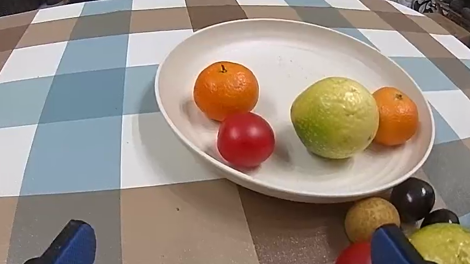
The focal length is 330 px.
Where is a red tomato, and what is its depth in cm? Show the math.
Location: (246, 139)
Edges: (216, 144), (275, 138)
Apparent size = sqrt((275 - 216)^2 + (144 - 138)^2) = 59 px
Physical size: about 3.3 cm
Distance from the camera = focal length * physical size / apparent size = 330 * 3.3 / 59 = 18.5 cm
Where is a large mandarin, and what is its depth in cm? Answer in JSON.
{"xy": [226, 90], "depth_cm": 20.2}
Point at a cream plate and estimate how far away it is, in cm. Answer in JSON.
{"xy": [285, 50], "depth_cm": 29.7}
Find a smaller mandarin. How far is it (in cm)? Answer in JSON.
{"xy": [396, 115], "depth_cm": 19.4}
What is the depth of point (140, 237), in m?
0.157
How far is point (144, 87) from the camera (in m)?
0.251
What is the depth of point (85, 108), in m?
0.229
